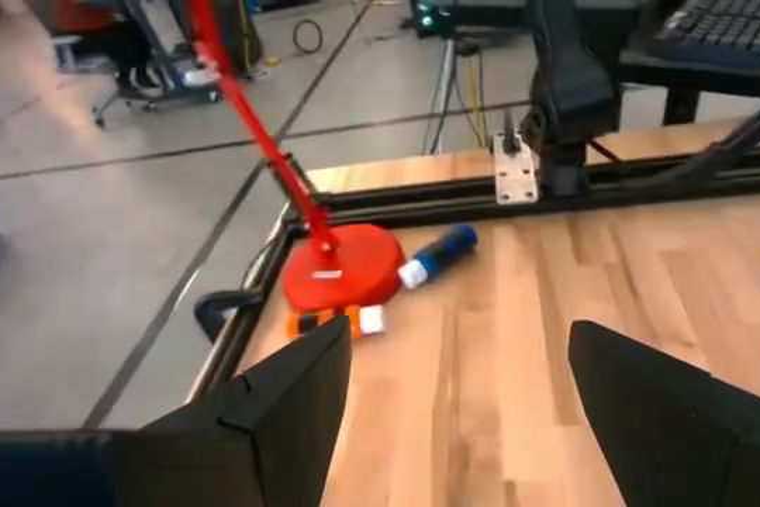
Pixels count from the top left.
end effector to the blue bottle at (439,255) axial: 382 millimeters
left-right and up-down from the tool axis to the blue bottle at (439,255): 10 millimeters to the right, 116 millimeters down
